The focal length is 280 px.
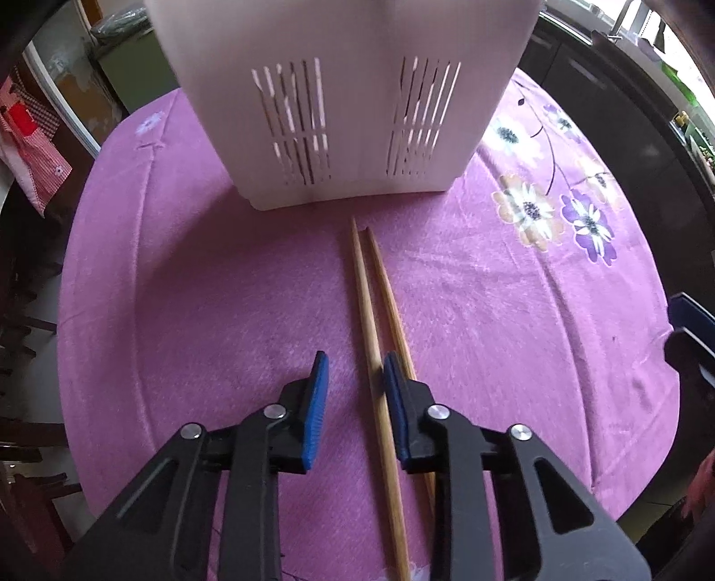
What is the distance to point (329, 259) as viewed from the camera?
0.151 m

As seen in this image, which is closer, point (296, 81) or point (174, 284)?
point (296, 81)

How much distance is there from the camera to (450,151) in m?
0.127

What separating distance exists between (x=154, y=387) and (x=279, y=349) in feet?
0.290

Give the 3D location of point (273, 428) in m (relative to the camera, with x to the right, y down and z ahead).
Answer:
(-0.024, 0.040, 0.071)

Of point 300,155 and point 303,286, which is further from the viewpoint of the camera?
point 303,286

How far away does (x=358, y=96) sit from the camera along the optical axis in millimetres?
88

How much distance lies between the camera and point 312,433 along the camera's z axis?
7.4cm

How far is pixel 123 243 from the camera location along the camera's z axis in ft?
0.513

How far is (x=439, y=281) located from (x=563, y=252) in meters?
0.108

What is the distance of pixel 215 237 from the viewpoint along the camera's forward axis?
0.512 feet

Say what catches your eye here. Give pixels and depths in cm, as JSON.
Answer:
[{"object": "purple flowered tablecloth", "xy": [201, 291], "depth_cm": 14.6}, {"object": "white slotted utensil holder", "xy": [339, 111], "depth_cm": 9.6}]

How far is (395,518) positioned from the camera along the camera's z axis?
0.355 ft

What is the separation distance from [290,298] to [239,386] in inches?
2.19

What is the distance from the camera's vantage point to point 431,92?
8.8cm

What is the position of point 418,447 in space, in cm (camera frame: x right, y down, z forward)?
(1.8, 4.3, 6.7)

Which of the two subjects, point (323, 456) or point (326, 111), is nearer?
point (326, 111)
